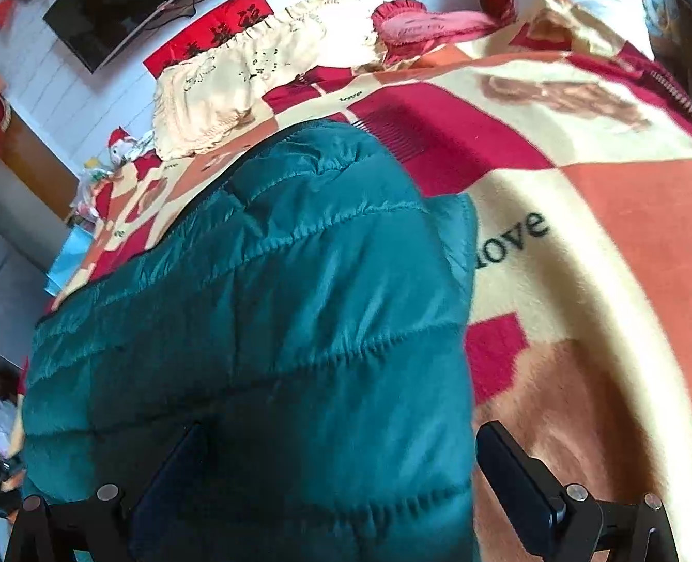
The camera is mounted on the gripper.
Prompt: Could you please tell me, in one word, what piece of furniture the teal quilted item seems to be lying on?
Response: Bed

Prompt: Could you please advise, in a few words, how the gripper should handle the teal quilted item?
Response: Pinch a fold gently; avoid snagging.

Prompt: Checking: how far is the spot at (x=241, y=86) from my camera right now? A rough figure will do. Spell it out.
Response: thirty-one inches

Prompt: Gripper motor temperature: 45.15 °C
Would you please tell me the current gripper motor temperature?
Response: The gripper motor temperature is 45.15 °C.

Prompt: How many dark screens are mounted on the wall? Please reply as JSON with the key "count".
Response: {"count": 1}

